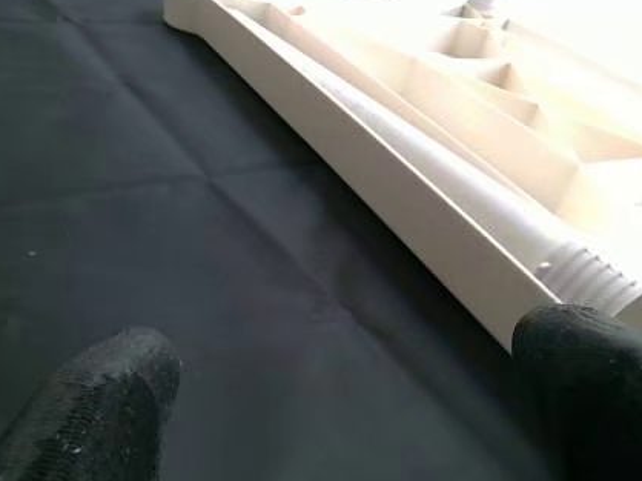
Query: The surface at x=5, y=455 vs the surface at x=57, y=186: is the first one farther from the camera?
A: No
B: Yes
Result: A
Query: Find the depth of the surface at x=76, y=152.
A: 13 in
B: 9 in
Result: A
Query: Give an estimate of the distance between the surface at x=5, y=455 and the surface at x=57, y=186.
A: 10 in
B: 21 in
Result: A
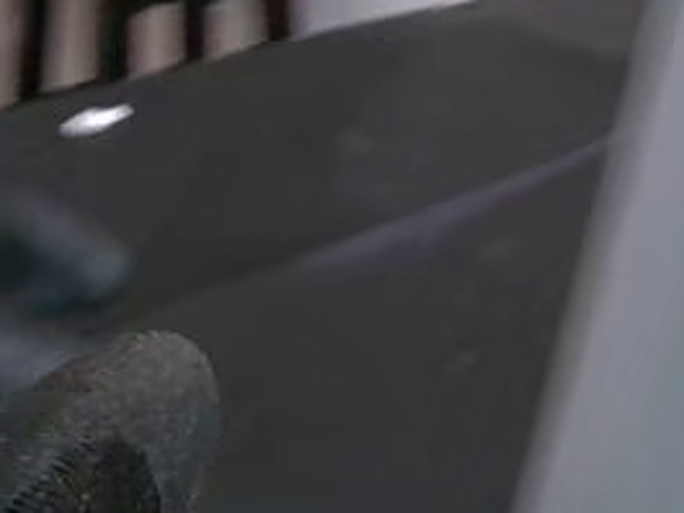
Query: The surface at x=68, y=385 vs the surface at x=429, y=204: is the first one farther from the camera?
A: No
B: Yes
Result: A
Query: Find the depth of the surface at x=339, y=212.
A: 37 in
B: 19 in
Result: B
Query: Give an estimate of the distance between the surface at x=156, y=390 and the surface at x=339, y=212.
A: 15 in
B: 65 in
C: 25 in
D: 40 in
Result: A
